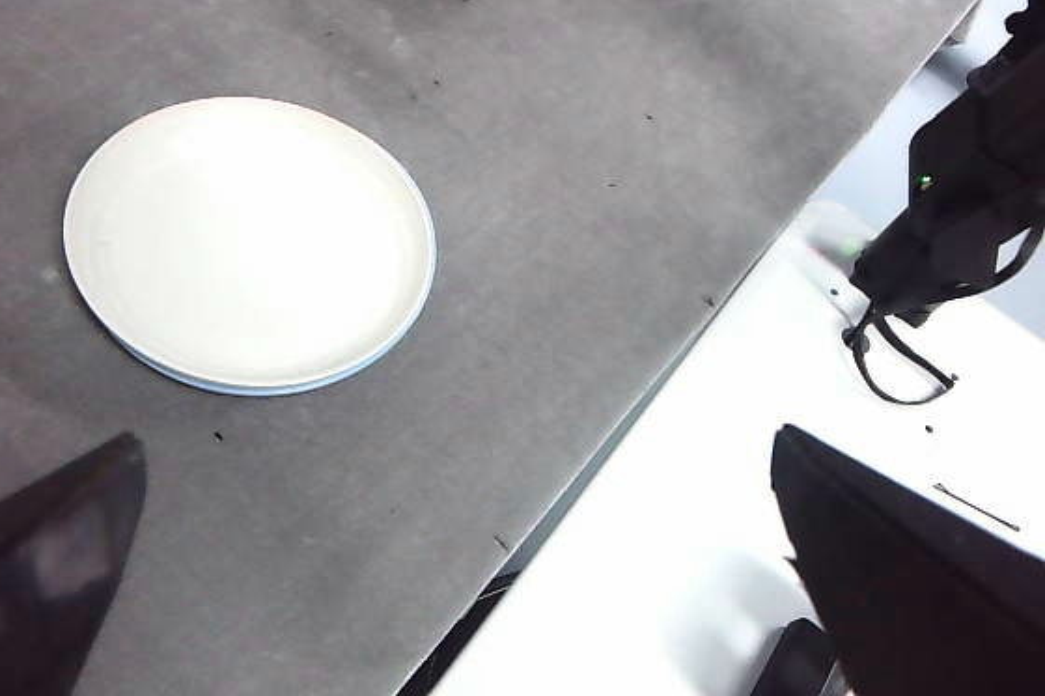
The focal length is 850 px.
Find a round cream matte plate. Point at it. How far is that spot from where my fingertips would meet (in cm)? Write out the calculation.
Where the fingertips would meet: at (468, 452), depth ≈ 12.3 cm
Round cream matte plate: at (250, 243), depth ≈ 51.3 cm
Forward = object depth - fingertip depth = 51.3 - 12.3 = 39.0 cm
Right of the fingertips ≈ -12.9 cm
Down from the fingertips ≈ -3.3 cm
Total distance = √(forward² + right² + down²) = √(39.0² + (-12.9)² + (-3.3)²) = 41.2 cm
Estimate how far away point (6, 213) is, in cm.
49.2
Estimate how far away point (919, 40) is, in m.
0.780
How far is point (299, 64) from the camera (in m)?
0.603
